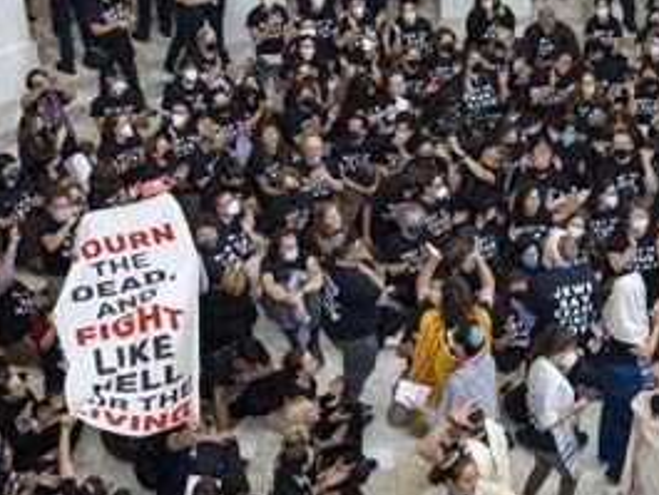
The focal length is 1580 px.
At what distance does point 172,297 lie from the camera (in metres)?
9.33

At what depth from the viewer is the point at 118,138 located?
11.8 metres

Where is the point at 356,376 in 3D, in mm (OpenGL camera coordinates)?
(184, -861, -10483)

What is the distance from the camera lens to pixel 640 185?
11658 millimetres

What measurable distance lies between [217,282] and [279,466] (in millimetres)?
2014

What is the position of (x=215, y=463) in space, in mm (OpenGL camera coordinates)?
(-645, -1229, -8979)

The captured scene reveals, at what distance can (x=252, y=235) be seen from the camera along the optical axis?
35.1ft

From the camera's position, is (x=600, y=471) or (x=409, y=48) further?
(x=409, y=48)

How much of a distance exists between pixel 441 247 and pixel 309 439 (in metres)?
2.90

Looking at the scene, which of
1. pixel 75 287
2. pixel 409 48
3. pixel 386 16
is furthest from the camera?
pixel 386 16

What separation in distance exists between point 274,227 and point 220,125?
134 centimetres

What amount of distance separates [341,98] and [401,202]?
2.09 meters

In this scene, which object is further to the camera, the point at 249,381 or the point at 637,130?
the point at 637,130

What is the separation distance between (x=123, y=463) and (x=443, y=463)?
313 cm

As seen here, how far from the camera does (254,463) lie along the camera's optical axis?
1026 centimetres

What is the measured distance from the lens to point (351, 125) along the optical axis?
488 inches

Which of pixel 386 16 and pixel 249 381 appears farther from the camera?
pixel 386 16

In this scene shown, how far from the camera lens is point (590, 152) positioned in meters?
12.0

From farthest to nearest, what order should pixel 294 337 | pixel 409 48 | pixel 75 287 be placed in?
pixel 409 48
pixel 294 337
pixel 75 287

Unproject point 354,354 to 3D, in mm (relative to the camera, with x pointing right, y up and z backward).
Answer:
(166, -705, -10381)

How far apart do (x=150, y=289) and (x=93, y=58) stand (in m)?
6.15

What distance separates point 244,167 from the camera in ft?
40.2

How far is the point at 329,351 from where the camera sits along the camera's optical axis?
11741 mm
